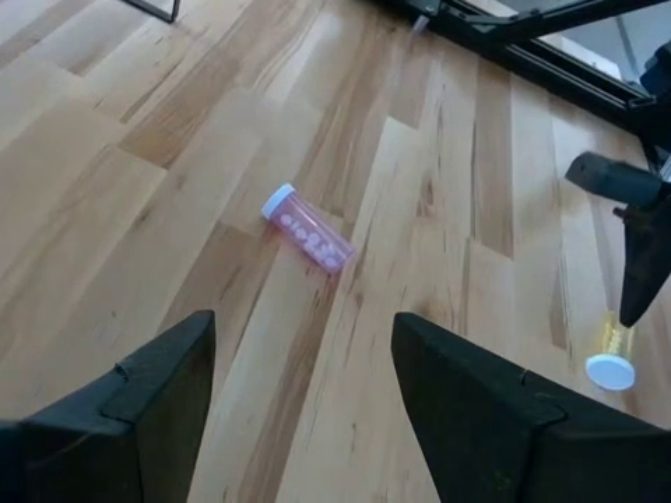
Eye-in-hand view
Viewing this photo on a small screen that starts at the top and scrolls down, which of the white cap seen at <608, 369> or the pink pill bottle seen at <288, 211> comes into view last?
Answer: the white cap
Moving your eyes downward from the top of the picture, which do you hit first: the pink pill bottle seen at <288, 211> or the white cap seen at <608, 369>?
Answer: the pink pill bottle
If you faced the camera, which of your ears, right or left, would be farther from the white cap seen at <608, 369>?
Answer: right
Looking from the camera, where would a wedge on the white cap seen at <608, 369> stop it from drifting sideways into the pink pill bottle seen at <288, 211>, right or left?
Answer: left
